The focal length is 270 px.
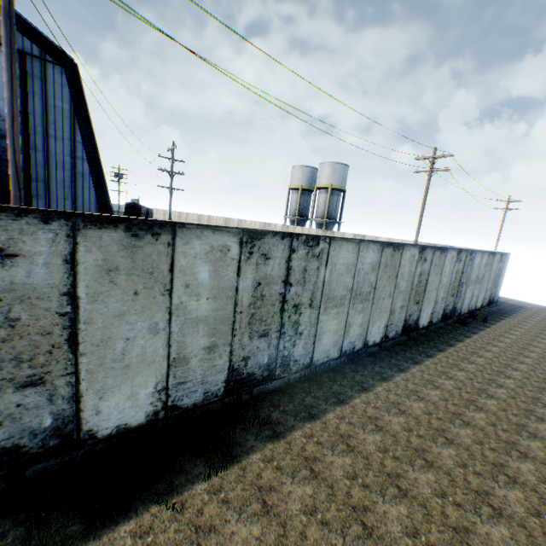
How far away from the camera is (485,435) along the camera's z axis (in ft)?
19.4

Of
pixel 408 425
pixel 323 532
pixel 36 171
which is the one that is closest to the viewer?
pixel 323 532

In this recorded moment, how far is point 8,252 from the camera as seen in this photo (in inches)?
121

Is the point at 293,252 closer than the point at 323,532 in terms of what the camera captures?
No

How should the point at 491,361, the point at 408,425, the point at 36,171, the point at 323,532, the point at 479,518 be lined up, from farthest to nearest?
the point at 36,171 > the point at 491,361 > the point at 408,425 > the point at 479,518 > the point at 323,532

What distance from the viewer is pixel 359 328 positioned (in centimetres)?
817

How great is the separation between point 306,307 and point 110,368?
4.06m

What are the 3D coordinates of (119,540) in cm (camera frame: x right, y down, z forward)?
(-186, 323, 330)

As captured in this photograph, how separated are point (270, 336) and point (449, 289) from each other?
33.4 ft

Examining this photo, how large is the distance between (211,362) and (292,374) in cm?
240

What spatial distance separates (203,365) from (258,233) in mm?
2654

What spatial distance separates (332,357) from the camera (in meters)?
7.60

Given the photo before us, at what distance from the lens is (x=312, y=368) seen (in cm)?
713

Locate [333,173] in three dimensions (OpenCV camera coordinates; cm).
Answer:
(815, -1328, 3647)

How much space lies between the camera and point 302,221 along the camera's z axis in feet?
140

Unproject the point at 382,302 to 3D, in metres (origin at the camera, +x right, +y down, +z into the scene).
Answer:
(3.49, 0.94, 8.70)

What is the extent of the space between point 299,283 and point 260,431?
3055 millimetres

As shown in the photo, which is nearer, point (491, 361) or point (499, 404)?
point (499, 404)

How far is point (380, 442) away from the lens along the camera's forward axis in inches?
211

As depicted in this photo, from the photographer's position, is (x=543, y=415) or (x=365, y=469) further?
(x=543, y=415)

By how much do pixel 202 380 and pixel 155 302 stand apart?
184 centimetres

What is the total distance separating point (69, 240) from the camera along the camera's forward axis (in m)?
3.39

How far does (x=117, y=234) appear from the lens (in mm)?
3703
